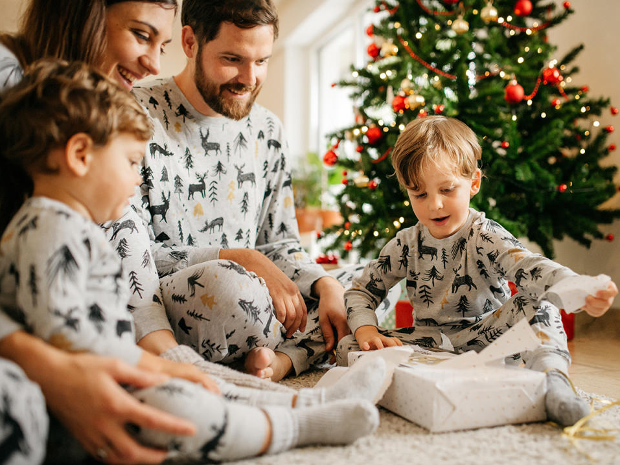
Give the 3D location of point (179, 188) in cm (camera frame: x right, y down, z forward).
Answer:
(-35, -12, 148)

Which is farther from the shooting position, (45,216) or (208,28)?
(208,28)

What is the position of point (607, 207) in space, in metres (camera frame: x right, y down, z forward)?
(1.14, -0.10, 2.14)

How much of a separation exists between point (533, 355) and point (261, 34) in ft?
3.41

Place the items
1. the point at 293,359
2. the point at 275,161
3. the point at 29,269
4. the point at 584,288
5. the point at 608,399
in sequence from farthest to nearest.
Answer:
the point at 275,161 → the point at 293,359 → the point at 608,399 → the point at 584,288 → the point at 29,269

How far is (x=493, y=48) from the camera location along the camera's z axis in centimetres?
211

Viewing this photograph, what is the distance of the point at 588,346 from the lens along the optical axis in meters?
1.89

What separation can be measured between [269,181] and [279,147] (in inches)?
4.7

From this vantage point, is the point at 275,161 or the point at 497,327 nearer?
the point at 497,327

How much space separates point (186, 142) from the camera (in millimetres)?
1544

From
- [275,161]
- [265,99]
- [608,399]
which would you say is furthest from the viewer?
[265,99]

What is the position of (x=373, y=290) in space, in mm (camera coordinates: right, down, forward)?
(166, 152, 1462)

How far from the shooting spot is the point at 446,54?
6.85 ft

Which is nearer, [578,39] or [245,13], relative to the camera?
[245,13]

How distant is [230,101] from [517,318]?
921 millimetres

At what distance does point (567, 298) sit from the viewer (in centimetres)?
97

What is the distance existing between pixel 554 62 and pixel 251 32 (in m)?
1.29

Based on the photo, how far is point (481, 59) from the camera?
84.2 inches

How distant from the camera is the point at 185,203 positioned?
1.50m

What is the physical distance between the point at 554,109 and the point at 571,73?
0.19 meters

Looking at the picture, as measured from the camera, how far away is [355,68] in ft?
7.73

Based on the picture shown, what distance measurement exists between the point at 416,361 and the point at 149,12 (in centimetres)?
96

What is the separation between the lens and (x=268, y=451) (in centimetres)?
79
